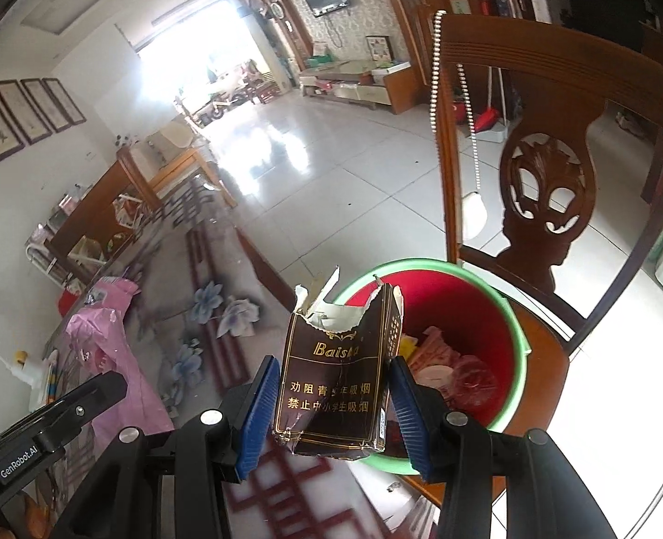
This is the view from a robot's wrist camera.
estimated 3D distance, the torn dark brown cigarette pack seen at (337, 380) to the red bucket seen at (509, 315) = 24 cm
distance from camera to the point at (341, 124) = 236 cm
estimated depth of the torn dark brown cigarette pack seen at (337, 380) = 12 cm
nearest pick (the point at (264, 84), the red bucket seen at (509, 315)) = The red bucket seen at (509, 315)
